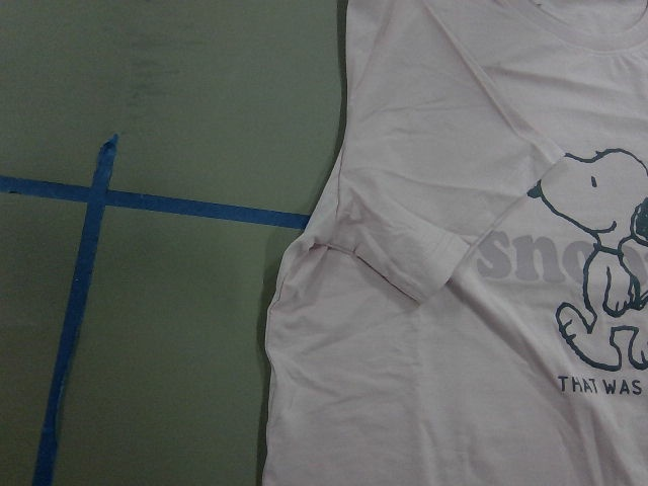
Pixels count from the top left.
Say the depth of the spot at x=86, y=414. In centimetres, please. about 26.6 cm
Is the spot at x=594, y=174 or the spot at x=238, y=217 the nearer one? the spot at x=238, y=217
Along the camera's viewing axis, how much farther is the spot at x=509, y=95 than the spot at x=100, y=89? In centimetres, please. about 6.1 cm
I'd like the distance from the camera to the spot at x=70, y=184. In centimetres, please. about 29.1 cm
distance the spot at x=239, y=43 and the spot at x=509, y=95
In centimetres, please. about 21.0 cm
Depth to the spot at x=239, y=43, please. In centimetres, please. about 33.5 cm
